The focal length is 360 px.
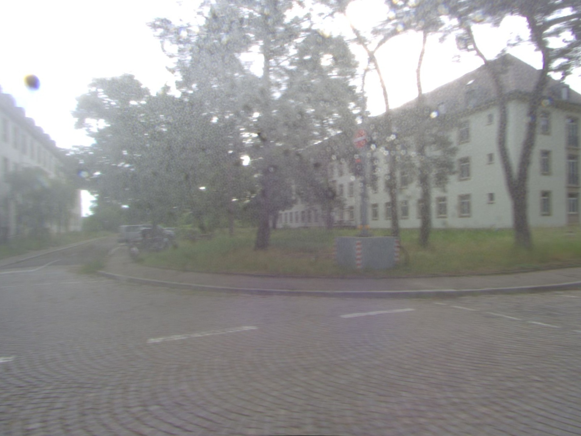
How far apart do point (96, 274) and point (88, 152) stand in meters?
16.1

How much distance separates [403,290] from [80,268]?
12.7 metres

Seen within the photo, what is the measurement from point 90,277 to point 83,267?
12.4 ft

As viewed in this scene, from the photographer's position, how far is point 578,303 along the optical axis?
6721 millimetres

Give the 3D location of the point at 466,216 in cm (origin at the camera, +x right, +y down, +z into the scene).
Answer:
(1726, -17, 3445)

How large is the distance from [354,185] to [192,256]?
139 feet

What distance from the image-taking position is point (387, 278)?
962 cm

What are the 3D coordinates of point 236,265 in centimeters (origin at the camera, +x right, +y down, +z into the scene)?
(-177, 150, 1179)

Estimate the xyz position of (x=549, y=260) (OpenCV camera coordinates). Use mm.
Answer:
(8613, 1358, 11568)

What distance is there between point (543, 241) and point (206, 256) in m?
12.4

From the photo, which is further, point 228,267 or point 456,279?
point 228,267

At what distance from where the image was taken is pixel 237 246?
58.1 feet

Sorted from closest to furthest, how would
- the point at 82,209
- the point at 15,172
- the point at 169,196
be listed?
the point at 169,196
the point at 15,172
the point at 82,209

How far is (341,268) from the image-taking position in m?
10.6

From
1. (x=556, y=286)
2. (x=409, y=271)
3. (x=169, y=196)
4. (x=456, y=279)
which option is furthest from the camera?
(x=169, y=196)

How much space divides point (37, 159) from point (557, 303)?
164ft

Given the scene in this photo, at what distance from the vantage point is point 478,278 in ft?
31.5

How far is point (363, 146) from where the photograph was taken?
1082 cm

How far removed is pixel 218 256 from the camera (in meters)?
14.5

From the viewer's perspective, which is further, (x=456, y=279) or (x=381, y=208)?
(x=381, y=208)

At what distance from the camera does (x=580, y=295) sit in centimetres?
773

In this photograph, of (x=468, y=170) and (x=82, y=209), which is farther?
(x=82, y=209)

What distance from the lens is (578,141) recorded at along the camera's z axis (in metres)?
33.5
